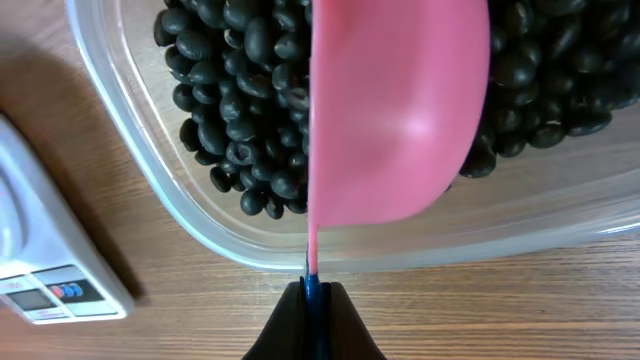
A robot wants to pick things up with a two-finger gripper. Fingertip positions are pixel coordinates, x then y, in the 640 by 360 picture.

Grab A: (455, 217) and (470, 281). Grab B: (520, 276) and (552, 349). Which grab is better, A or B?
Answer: A

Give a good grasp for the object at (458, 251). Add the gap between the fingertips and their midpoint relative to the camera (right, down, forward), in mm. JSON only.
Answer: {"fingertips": [[450, 222], [469, 277]], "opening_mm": 34, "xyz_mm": [71, 35, 160]}

